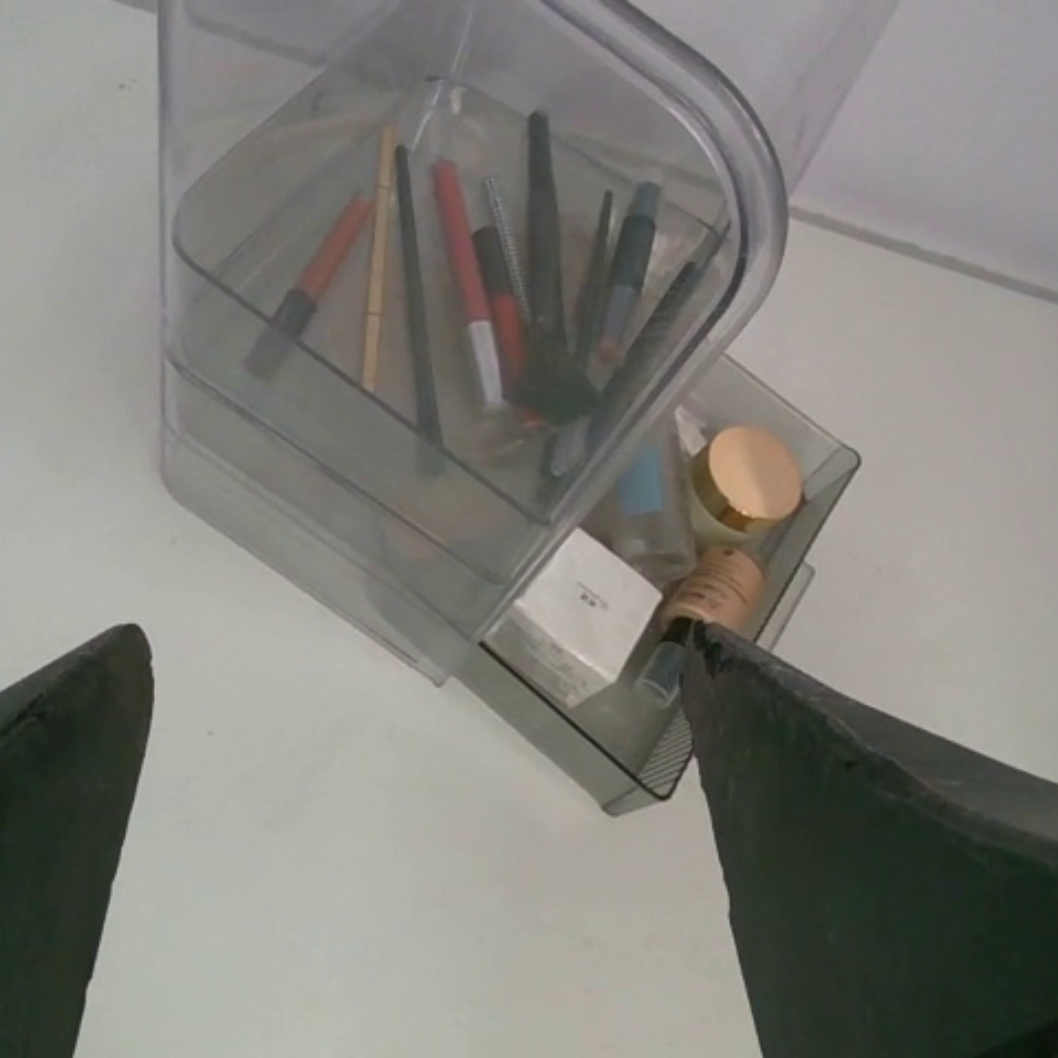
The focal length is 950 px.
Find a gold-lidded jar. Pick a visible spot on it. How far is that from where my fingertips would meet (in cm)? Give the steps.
Where the fingertips would meet: pixel (414, 645), depth: about 14.9 cm
Gold-lidded jar: pixel (741, 472), depth: about 48.8 cm
Ahead = object depth - fingertip depth = 48.8 - 14.9 = 33.9 cm
Right of the fingertips: about 16.5 cm
Down from the fingertips: about -4.8 cm
Distance = sqrt(ahead^2 + right^2 + down^2) = sqrt(33.9^2 + 16.5^2 + (-4.8)^2) = 38.0 cm
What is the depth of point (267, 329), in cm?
32.2
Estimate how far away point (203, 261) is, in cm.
32.3
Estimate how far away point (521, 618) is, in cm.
42.4
